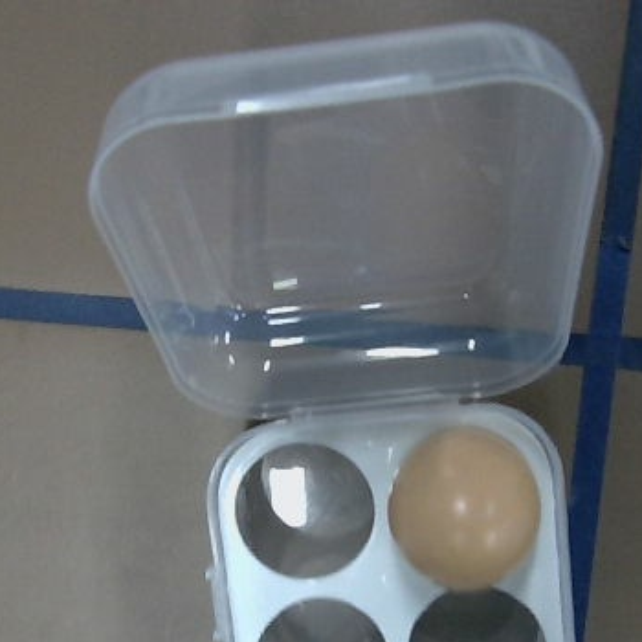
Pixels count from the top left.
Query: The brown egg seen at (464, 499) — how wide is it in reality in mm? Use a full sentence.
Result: The brown egg seen at (464, 499) has a width of 43 mm.
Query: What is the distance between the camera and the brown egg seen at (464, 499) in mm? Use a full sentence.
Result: The z-distance from the camera to the brown egg seen at (464, 499) is 221 mm.
